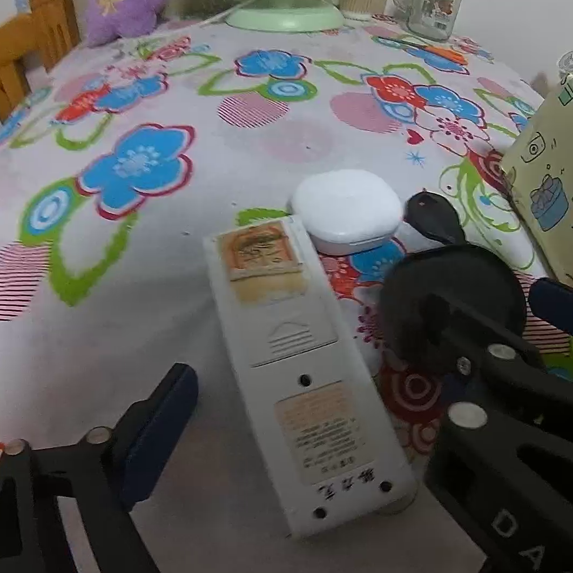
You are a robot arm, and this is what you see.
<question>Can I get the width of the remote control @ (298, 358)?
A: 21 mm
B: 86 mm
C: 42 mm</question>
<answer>C: 42 mm</answer>
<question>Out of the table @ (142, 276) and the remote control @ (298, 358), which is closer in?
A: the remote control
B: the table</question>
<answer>A: the remote control</answer>
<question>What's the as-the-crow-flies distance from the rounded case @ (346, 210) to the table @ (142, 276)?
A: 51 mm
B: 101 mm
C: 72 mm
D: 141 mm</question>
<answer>B: 101 mm</answer>
